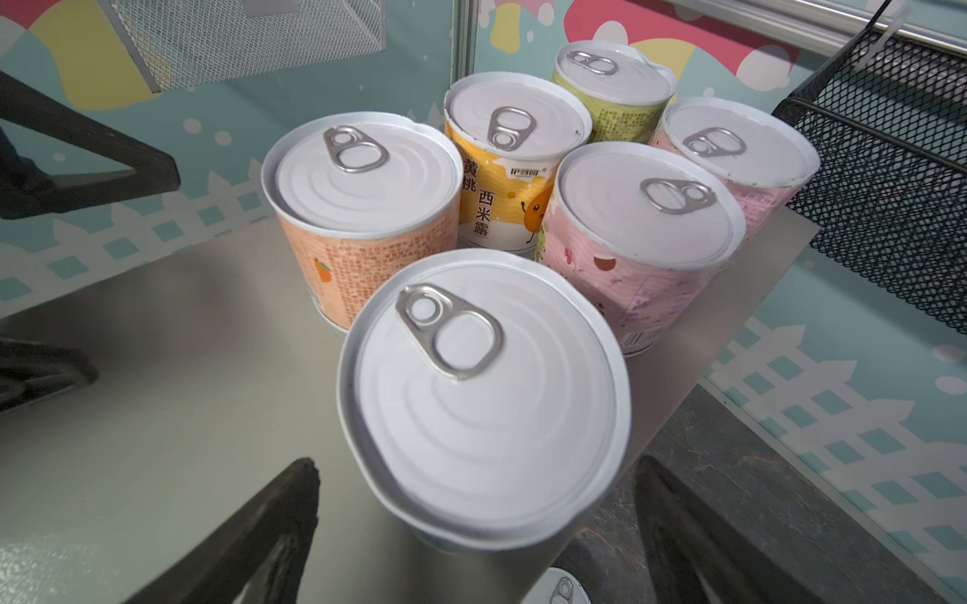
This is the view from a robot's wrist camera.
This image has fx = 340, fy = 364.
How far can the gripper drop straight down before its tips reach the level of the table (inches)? 1.5 inches
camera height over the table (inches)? 5.7 inches
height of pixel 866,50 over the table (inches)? 2.3 inches
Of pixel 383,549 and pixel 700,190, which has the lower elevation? pixel 383,549
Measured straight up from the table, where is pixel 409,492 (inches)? 2.3 inches
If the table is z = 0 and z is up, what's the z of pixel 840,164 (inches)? 1.3 inches
